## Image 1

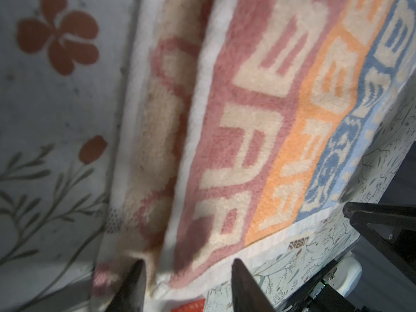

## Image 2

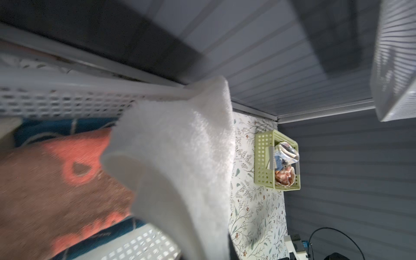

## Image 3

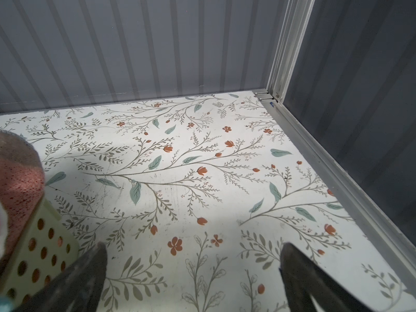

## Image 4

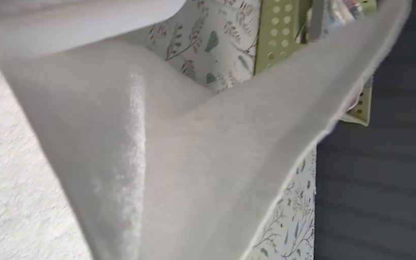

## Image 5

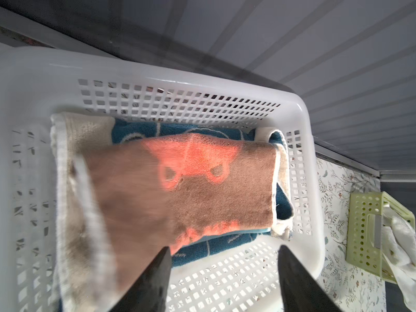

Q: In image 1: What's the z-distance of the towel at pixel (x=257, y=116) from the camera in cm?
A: Roughly 9.1 centimetres.
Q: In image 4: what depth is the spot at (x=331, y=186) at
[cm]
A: 83.0 centimetres, roughly.
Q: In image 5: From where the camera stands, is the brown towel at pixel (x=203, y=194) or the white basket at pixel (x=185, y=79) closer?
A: The nearer one is the white basket.
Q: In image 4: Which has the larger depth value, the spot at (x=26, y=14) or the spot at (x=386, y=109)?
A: It's the spot at (x=386, y=109).
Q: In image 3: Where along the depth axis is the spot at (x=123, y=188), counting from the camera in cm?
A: Looks like 23.7 centimetres.
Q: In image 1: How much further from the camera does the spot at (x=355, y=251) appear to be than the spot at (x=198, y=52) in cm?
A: 57.8 centimetres.
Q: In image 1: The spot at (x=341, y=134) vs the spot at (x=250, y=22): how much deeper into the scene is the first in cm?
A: Estimated 8.3 centimetres.
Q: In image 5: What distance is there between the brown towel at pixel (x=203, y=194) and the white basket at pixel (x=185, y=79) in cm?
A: They're about 13.8 centimetres apart.
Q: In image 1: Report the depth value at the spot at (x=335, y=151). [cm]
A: The camera is 15.8 centimetres from the spot at (x=335, y=151).
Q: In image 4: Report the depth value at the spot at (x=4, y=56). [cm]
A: The camera is 9.7 centimetres from the spot at (x=4, y=56).
